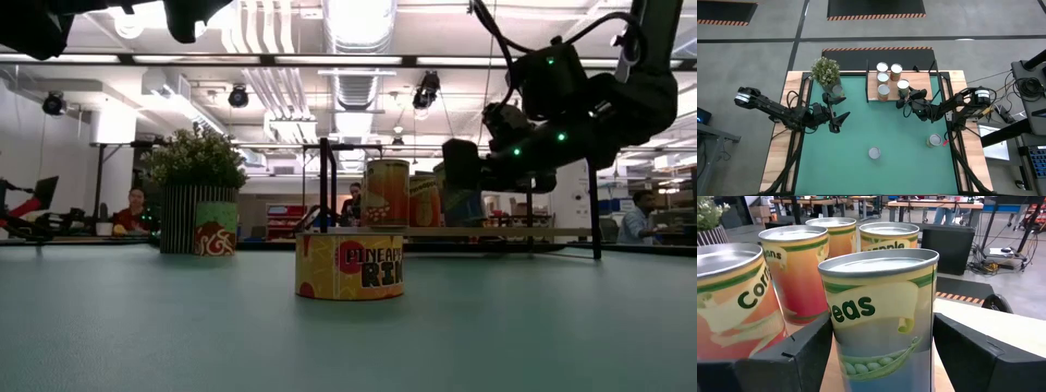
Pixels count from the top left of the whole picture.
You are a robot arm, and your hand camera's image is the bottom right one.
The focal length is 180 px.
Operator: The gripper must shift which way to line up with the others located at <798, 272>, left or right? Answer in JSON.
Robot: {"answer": "left"}
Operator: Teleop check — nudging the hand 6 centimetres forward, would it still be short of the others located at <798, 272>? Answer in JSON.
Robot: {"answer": true}
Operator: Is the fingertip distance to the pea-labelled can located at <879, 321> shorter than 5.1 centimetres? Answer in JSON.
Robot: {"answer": true}
